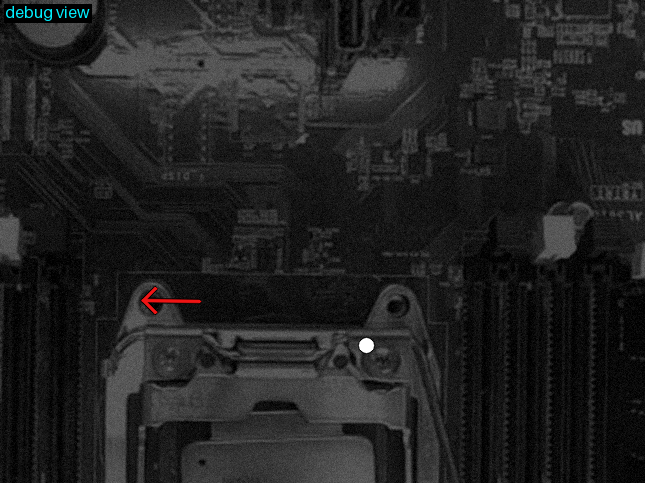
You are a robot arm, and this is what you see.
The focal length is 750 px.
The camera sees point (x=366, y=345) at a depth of 16.5 cm.
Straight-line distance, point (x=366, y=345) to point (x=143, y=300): 5.1 cm.
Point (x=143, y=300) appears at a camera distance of 16.5 cm.
